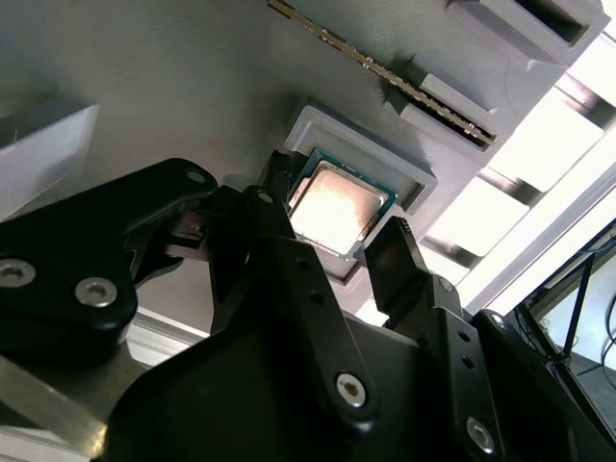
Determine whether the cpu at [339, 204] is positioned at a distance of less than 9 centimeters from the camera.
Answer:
Nope
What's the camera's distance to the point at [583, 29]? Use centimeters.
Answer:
It's 10.4 centimeters away.
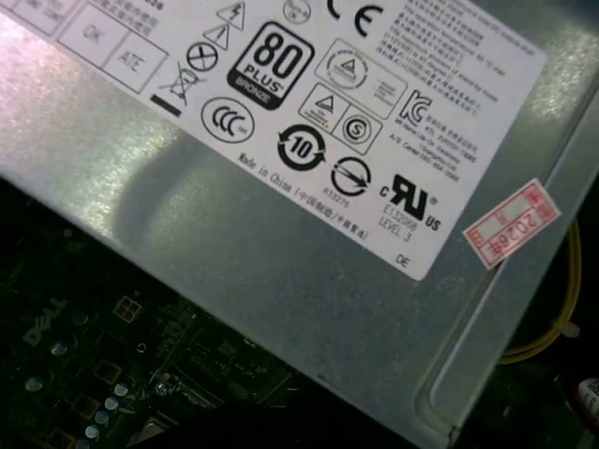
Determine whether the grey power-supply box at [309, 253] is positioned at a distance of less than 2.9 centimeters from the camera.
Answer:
Nope
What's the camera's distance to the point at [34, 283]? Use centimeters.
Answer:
It's 18.0 centimeters away.
